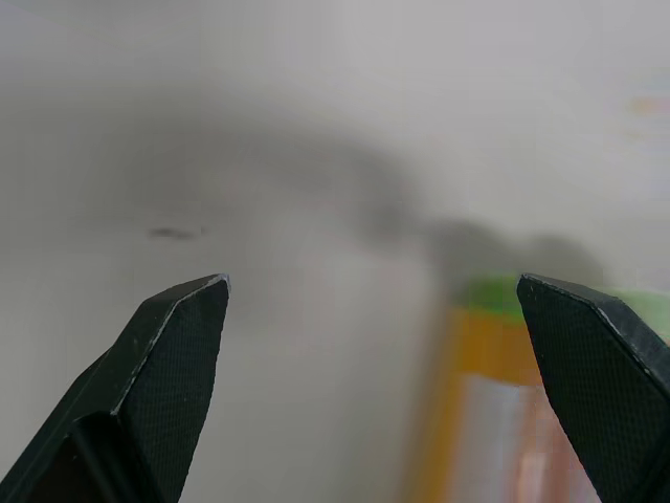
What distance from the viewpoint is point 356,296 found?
0.13 meters

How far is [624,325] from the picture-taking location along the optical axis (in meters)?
0.07

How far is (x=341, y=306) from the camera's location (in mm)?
129

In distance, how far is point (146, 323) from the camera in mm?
70

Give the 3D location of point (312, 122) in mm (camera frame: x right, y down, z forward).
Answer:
(-8, -42, 134)

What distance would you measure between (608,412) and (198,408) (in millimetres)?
73

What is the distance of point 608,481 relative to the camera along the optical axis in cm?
6.7

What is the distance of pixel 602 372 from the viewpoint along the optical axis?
70 mm

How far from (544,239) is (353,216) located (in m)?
0.07

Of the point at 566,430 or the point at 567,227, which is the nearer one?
the point at 566,430

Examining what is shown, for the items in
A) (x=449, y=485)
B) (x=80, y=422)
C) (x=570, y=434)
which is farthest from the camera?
(x=449, y=485)

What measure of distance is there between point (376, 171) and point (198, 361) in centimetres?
8.4

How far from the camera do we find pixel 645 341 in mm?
65

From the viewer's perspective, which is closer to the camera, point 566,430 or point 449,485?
point 566,430

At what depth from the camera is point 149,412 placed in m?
0.06

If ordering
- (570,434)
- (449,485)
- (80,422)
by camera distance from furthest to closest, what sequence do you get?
(449,485) → (570,434) → (80,422)

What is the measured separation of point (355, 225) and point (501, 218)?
5.2cm

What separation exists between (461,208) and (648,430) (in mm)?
90

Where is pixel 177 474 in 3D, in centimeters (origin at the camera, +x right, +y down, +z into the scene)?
(-2.7, 3.8, 6.9)

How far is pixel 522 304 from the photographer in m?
0.10

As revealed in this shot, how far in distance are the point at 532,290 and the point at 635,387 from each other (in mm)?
35

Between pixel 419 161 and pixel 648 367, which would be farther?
pixel 419 161

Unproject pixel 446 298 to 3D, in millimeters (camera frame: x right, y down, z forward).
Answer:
(36, 15, 136)
